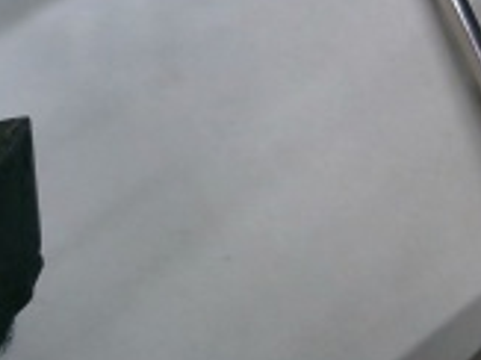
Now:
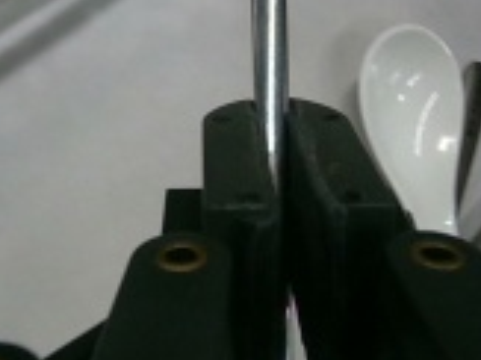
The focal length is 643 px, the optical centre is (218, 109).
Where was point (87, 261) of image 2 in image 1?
[269, 122]
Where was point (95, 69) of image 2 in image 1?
out of view
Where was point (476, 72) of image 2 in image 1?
out of view
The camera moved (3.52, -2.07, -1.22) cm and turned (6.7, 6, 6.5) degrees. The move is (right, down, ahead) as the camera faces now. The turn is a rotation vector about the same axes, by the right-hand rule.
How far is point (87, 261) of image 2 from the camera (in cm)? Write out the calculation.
Match in image 1: (269, 122)
Lens distortion: small
Without the rotation = (269, 122) rotated by (-6.7, -6, -6.5) degrees = (207, 195)
Parallax in x = 207 - 87 = 120 px
Pixels from centre = 207 - 218 = -11 px
Depth = (focal length * move right - pixels from centre * move ahead) / parallax = (643 * 3.52 - (-11) * (-1.22)) / 120 = (2263.36 - 13.42) / 120 = 2249.94 / 120 = 18.7 cm
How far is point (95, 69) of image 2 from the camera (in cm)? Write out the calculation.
Match in image 1: out of view, so can't triangulate
Estimated depth: about 21.1 cm
